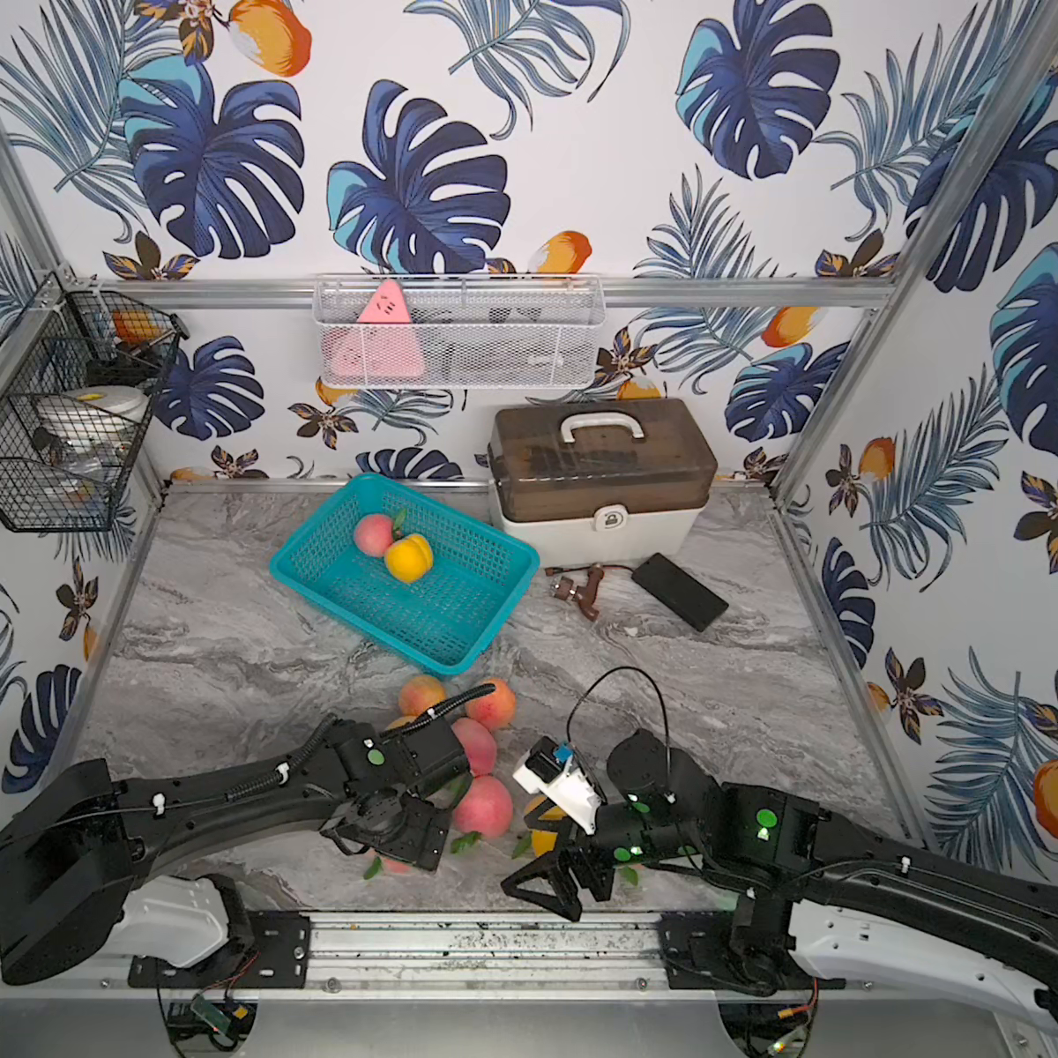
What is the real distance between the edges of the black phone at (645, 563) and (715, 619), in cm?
14.1
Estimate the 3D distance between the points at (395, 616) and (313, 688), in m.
0.17
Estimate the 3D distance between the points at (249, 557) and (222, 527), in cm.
9.2
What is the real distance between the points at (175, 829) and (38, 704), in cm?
60.4
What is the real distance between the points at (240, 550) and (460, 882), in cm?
64.8
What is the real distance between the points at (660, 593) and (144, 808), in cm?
85.2
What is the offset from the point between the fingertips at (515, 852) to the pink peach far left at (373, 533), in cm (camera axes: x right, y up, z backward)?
-18.8, 35.4, -38.5
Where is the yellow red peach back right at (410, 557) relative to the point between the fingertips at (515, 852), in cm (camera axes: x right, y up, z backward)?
-12.5, 31.5, -35.1
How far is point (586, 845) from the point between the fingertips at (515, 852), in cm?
10.7
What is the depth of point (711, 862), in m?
0.55
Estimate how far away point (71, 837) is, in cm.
47.4
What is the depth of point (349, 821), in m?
0.57
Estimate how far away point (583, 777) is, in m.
0.64
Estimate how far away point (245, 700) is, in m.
0.96
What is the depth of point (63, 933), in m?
0.41
